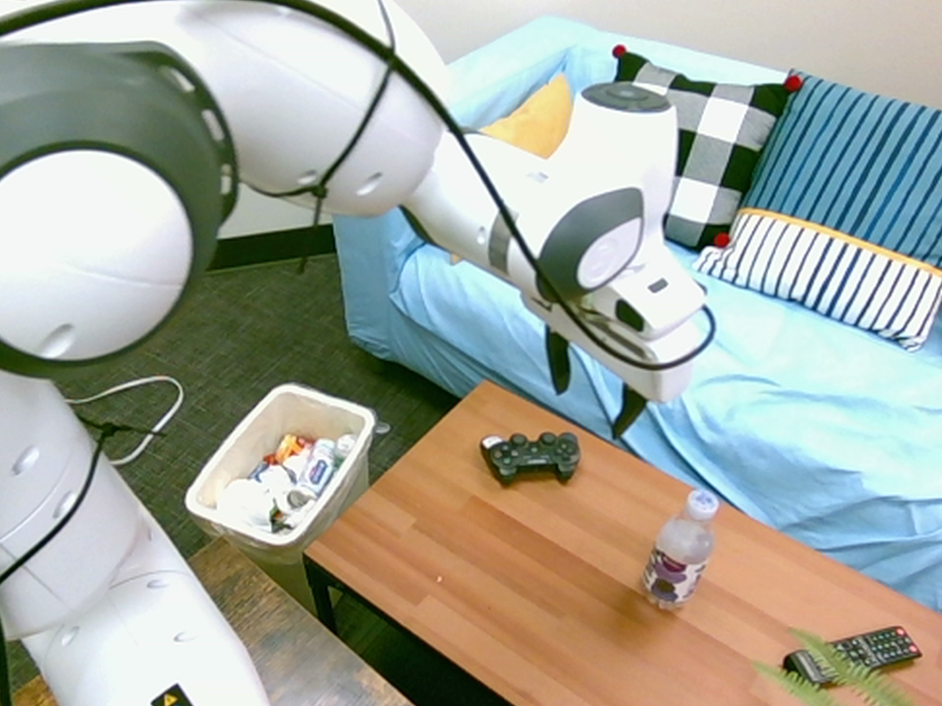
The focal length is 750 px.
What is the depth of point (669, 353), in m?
0.637
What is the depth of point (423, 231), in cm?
62.0
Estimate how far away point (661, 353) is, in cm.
63.6
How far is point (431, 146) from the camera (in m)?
0.371
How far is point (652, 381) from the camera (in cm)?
67.4
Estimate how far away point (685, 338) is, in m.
0.641
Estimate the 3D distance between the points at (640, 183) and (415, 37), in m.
0.269
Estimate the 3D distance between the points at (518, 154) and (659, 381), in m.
0.233
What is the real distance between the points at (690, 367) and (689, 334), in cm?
3.5
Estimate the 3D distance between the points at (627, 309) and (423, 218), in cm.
18.8
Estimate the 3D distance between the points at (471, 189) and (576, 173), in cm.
7.9
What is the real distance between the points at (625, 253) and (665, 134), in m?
0.089
